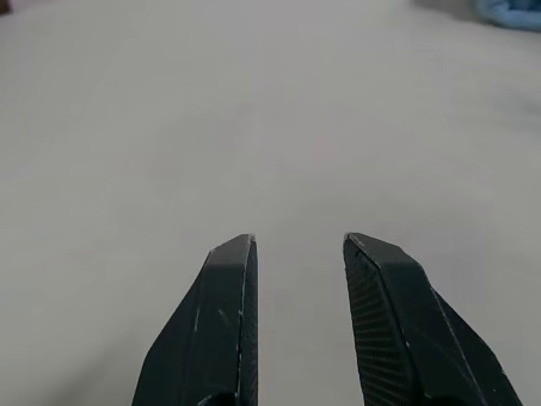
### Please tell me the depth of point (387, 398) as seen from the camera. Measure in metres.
0.07 m

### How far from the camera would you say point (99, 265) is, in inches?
6 in

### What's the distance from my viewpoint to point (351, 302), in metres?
0.09 m

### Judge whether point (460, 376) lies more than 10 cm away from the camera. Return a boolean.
false

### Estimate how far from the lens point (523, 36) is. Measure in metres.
0.37 m

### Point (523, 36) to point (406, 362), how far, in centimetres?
39 cm

